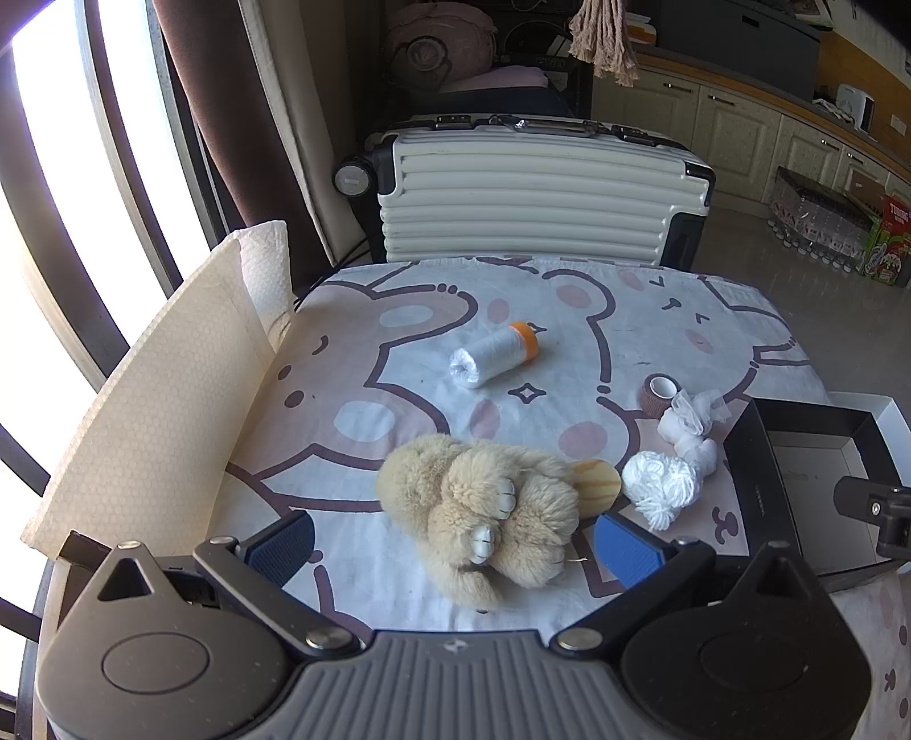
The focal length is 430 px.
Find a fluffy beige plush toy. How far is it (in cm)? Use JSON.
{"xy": [482, 504], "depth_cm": 27.0}
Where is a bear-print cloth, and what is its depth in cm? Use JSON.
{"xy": [356, 381], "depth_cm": 44.8}
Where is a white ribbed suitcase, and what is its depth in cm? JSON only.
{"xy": [460, 183], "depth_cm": 49.9}
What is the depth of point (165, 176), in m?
0.40
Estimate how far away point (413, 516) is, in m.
0.29
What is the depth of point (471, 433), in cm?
39.5
